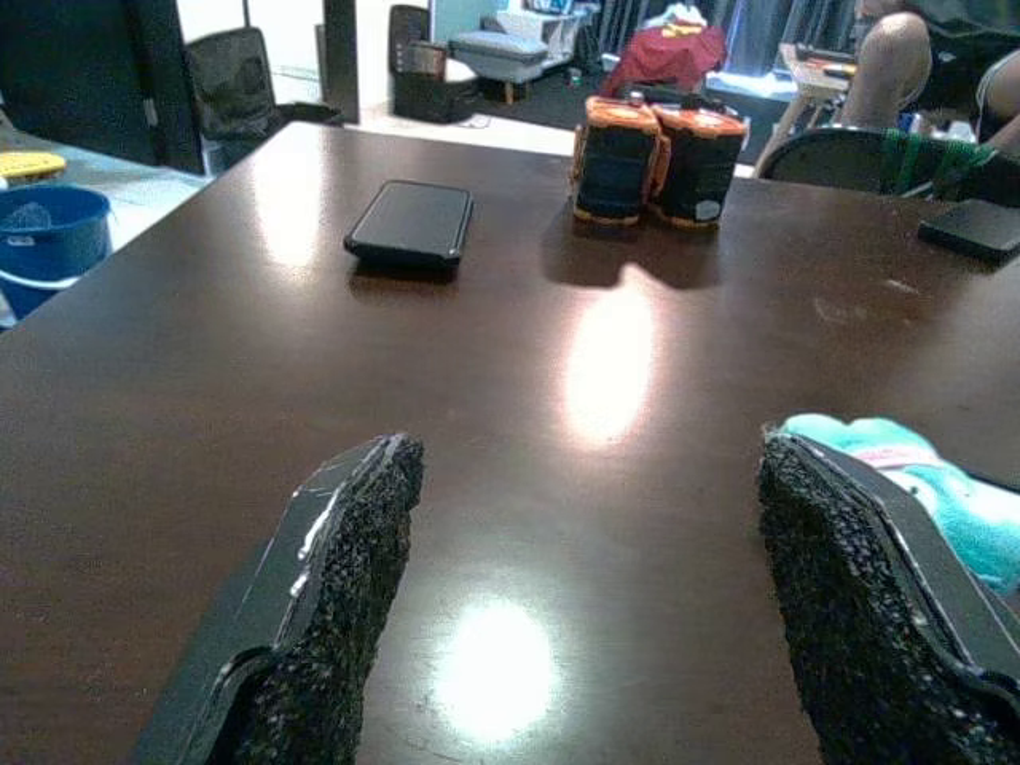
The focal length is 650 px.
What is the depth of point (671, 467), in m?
0.281
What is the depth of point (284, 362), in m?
0.318
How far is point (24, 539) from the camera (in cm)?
21.4
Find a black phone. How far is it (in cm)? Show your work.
Pixel: (411, 220)
Edge pixels: (360, 219), (465, 233)
Size in pixels = √((465 - 360)² + (233 - 219)²) = 106 px
Real size ≈ 7.3 cm
Distance from the camera = focal length · real size / size in pixels = 650 · 7.3 / 106 = 44.8 cm
